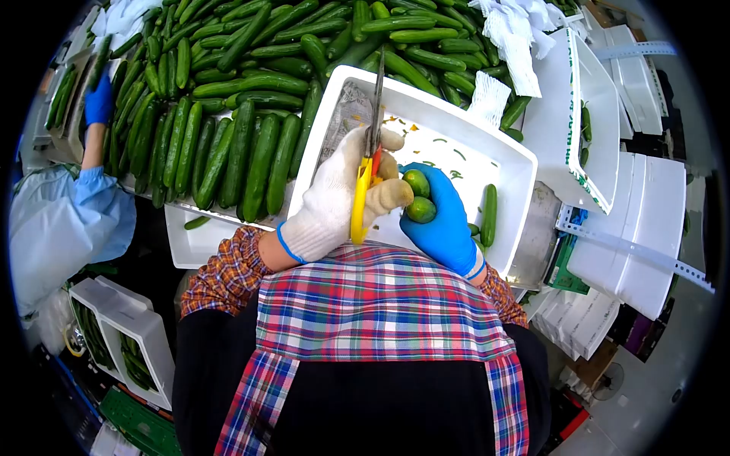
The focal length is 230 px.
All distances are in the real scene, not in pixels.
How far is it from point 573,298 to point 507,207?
45.06 inches

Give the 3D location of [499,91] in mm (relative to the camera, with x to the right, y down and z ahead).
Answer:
(290, -298, 375)

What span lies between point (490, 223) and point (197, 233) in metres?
0.932

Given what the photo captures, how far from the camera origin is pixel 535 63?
1.185ft

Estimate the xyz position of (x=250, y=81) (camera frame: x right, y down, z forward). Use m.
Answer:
(-0.198, -0.257, 0.308)

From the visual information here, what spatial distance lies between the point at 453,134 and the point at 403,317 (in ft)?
1.306

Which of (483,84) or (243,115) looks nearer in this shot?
(243,115)

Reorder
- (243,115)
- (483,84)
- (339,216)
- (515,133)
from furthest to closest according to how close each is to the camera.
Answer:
(515,133), (483,84), (243,115), (339,216)

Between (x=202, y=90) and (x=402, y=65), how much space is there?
38.2cm

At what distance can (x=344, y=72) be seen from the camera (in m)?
0.286

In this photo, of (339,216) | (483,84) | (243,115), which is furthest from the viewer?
(483,84)

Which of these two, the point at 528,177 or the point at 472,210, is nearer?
the point at 528,177

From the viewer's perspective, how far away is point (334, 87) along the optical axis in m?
0.287

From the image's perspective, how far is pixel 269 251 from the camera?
241 mm

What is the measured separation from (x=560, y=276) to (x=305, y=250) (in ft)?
2.631

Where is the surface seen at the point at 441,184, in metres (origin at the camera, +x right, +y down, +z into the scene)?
(0.090, -0.054, 0.262)

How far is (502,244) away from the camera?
420 millimetres

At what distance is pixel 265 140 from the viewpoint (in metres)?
0.333

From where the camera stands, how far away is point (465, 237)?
0.281 metres

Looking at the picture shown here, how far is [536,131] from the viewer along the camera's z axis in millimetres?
431

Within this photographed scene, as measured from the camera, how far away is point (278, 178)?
0.365 meters

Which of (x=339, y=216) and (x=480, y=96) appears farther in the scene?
(x=480, y=96)

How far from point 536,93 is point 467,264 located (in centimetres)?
45.6
